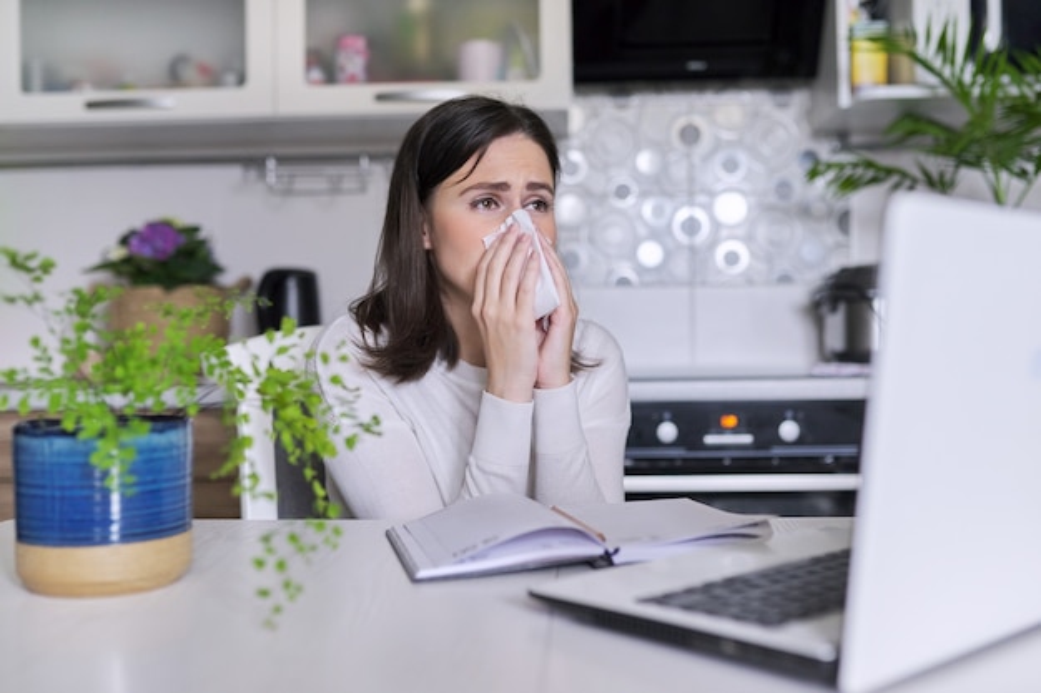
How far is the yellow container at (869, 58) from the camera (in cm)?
243.0
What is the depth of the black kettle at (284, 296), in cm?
258.0
